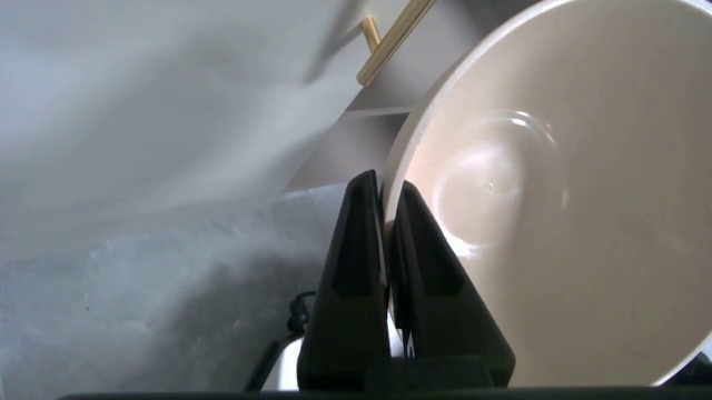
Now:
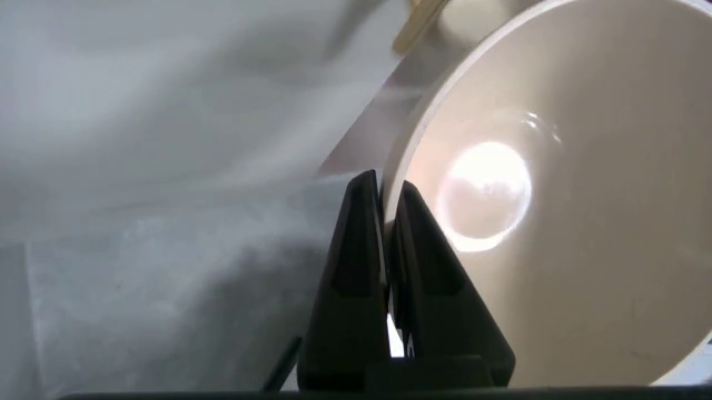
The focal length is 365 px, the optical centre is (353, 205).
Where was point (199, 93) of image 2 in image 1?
[191, 116]
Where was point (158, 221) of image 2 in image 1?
[127, 241]
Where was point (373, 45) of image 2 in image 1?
[341, 74]
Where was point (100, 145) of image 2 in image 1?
[93, 163]
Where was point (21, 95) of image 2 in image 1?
[38, 119]
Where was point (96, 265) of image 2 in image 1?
[62, 287]
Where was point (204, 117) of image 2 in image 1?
[191, 136]
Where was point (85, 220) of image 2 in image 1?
[58, 239]
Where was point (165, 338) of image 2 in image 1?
[136, 358]
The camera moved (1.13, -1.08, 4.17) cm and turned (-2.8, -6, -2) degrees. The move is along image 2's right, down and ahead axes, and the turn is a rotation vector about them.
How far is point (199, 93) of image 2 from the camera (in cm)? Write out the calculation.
Same point in image 1: (191, 116)
Lens distortion: small
Without the rotation = (191, 116) rotated by (2.8, 6, 2) degrees = (236, 96)
Parallax in x = 236 - 199 = 37 px
Pixels from centre = 236 - 353 = -117 px
Depth = (focal length · move right - pixels from centre · move ahead) / parallax = (365 · 1.13 - (-117) · 4.17) / 37 = (412.45 - (-487.89)) / 37 = 900.34 / 37 = 24.3 cm
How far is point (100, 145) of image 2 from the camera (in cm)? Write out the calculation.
Same point in image 1: (93, 163)
Lens distortion: small
Without the rotation = (93, 163) rotated by (2.8, 6, 2) degrees = (147, 140)
Parallax in x = 147 - 100 = 47 px
Pixels from centre = 147 - 353 = -206 px
Depth = (focal length · move right - pixels from centre · move ahead) / parallax = (365 · 1.13 - (-206) · 4.17) / 47 = (412.45 - (-859.02)) / 47 = 1271.47 / 47 = 27.1 cm
